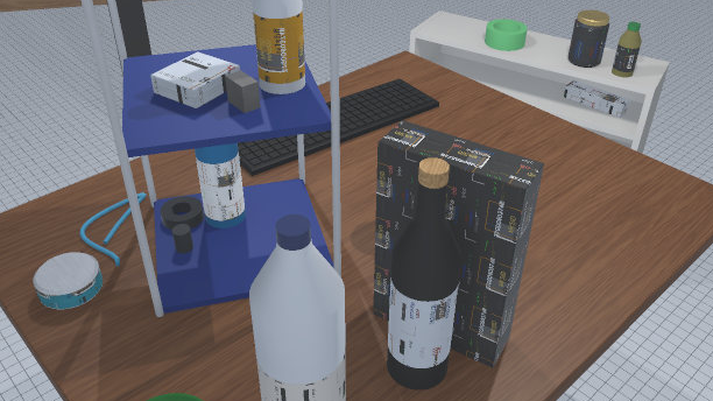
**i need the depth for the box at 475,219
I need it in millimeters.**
734mm

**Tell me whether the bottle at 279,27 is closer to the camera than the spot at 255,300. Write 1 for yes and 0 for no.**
0

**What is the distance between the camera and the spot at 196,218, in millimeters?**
1042mm

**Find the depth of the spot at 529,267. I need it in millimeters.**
992mm

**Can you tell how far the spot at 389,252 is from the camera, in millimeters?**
834mm

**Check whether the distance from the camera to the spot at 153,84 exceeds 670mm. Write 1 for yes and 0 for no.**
1

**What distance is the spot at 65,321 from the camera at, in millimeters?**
905mm

